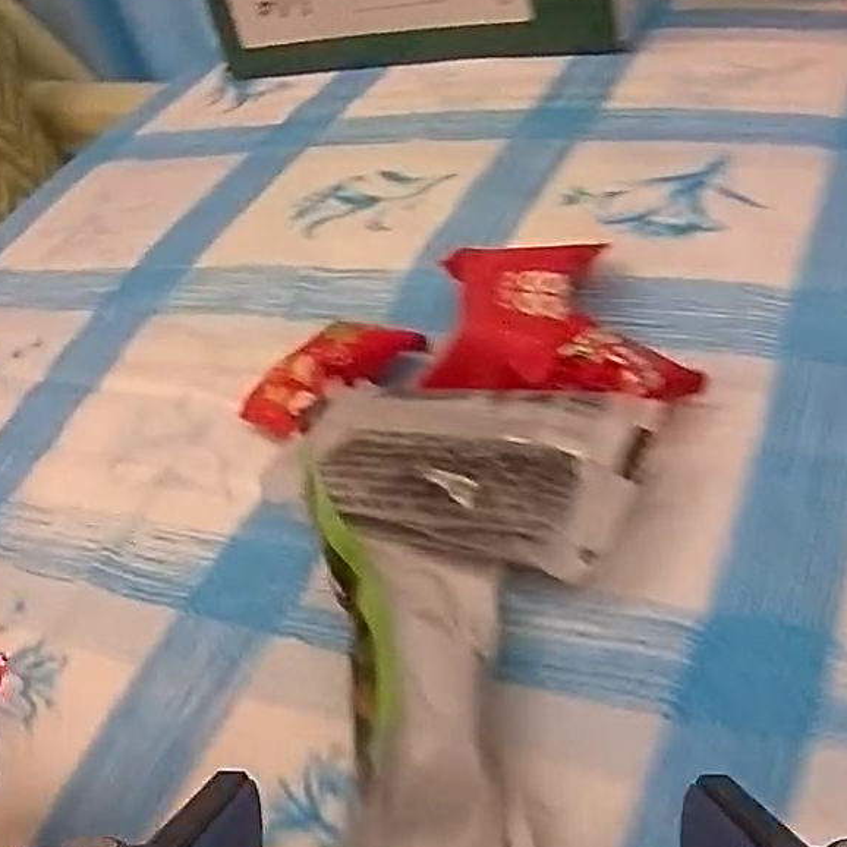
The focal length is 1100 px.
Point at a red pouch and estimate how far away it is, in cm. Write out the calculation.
Pixel: (345, 350)
Opposite edges: (248, 423), (388, 328)
Span in pixels = sqrt((388 - 248)**2 + (423 - 328)**2) = 169 px
Real span ~ 4.7 cm
Depth = focal length * real span / span in pixels = 1100 * 4.7 / 169 = 30.6 cm
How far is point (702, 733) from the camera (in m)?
0.21
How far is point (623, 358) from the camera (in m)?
0.26
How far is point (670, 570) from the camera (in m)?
0.24
